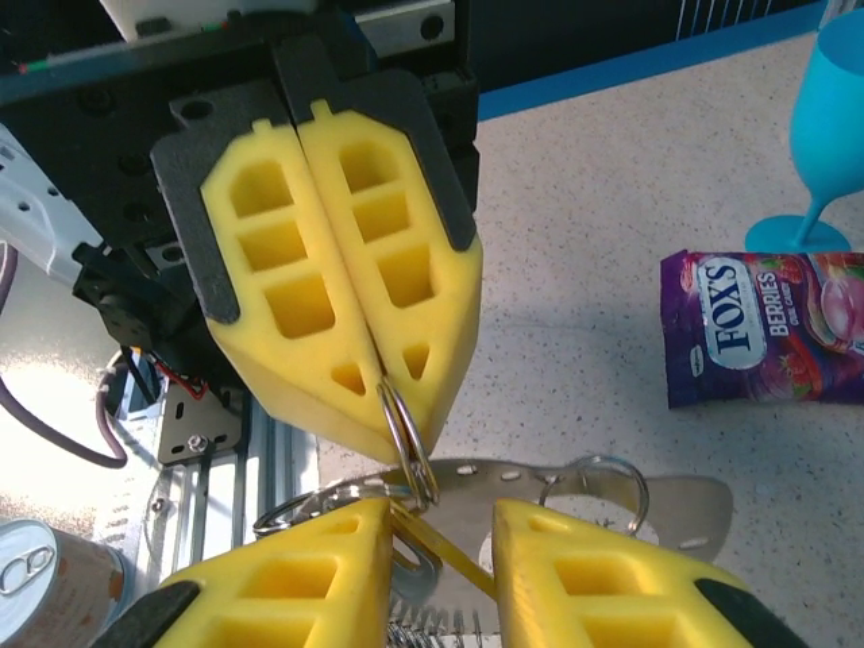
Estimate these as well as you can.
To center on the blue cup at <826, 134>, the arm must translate right.
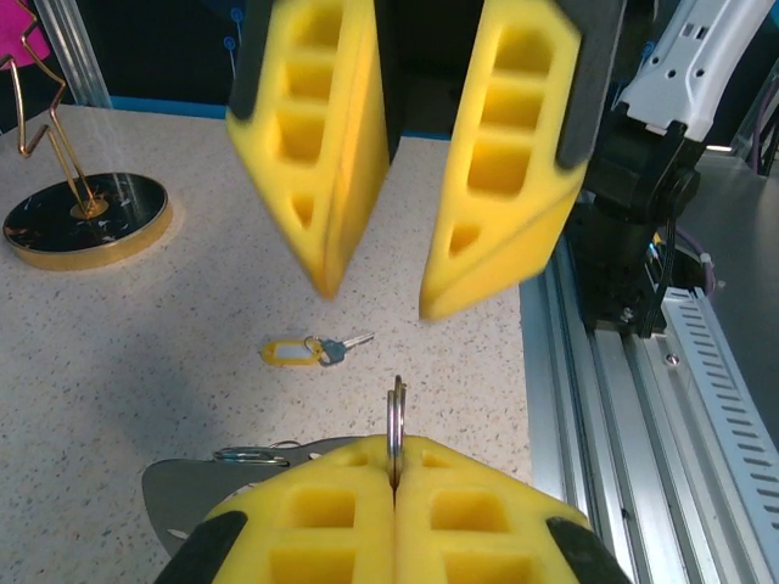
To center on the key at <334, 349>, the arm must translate left.
